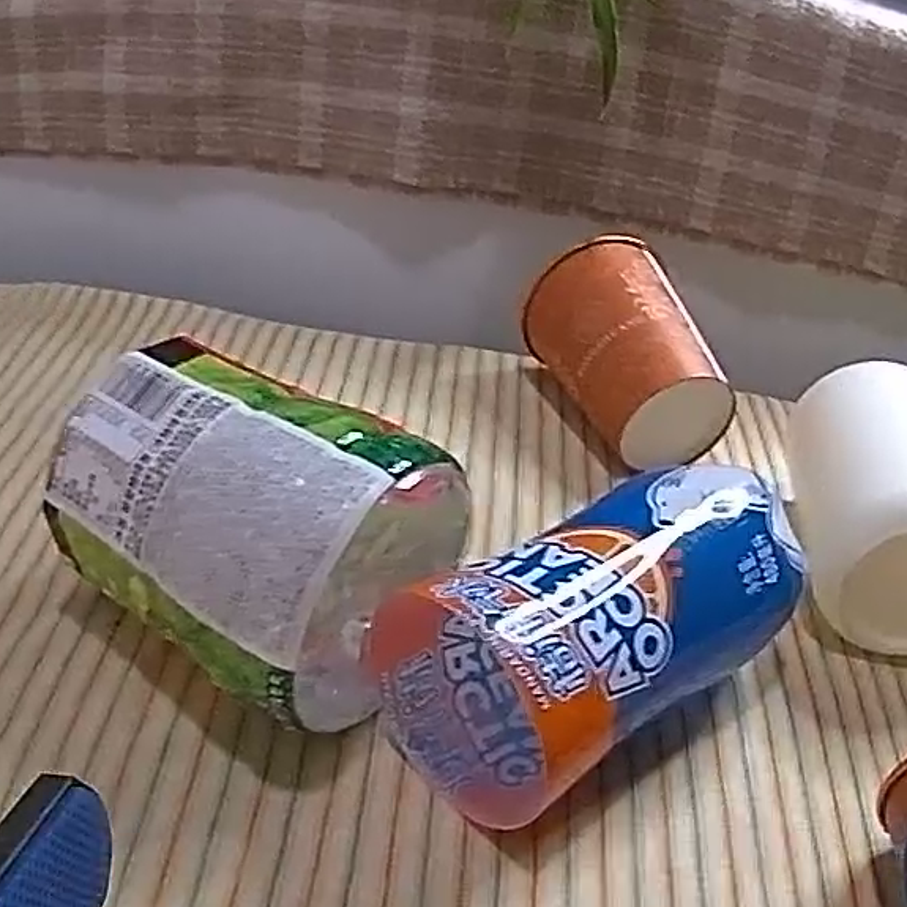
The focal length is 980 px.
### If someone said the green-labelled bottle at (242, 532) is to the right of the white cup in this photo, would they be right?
no

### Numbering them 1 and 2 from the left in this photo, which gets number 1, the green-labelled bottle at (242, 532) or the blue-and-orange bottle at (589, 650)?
the green-labelled bottle

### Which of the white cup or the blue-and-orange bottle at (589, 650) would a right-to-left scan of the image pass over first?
the white cup

